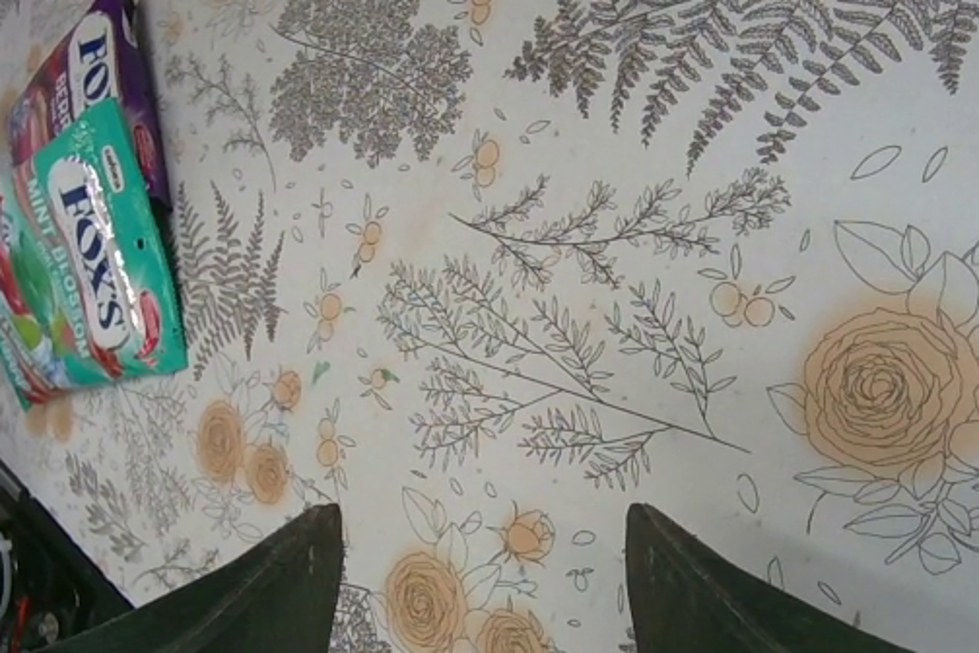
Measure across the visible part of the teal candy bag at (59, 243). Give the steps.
Real span ~ 12.2 cm
Endpoints: (33, 157), (102, 382)
Span in the image = sqrt((102 - 33)**2 + (382 - 157)**2) = 235 px
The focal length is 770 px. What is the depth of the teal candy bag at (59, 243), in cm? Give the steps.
Distance from the camera = focal length * real span / span in the image = 770 * 12.2 / 235 = 40.0 cm
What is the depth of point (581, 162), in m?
0.245
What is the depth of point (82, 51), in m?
0.405
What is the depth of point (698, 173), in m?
0.220
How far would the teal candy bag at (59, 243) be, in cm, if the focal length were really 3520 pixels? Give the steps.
Distance from the camera = focal length * real span / span in the image = 3520 * 12.2 / 235 = 182.7 cm
